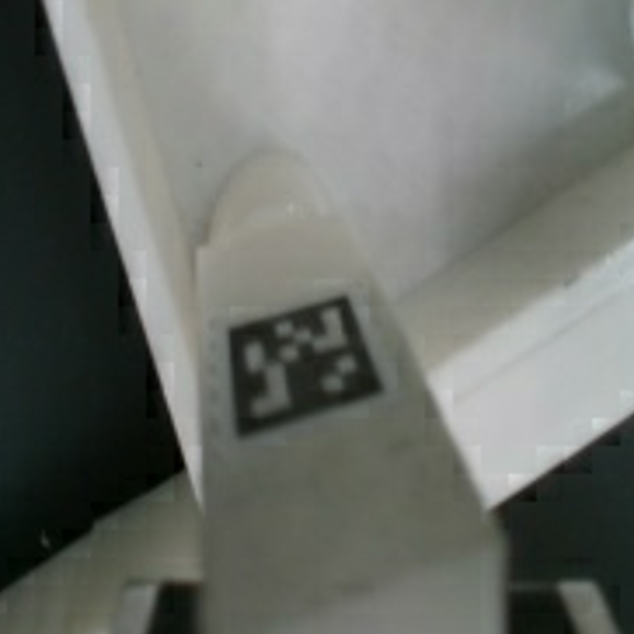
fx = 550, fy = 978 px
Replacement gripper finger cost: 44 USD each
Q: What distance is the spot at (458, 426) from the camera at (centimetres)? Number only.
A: 13
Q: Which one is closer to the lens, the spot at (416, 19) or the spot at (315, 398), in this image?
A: spot at (315, 398)
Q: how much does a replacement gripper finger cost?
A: A replacement gripper finger costs 44 USD.
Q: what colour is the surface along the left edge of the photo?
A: Black or very dark
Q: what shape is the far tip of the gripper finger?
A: The tip is rounded.
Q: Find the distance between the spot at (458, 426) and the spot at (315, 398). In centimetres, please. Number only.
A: 7
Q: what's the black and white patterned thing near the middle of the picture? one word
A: Marker
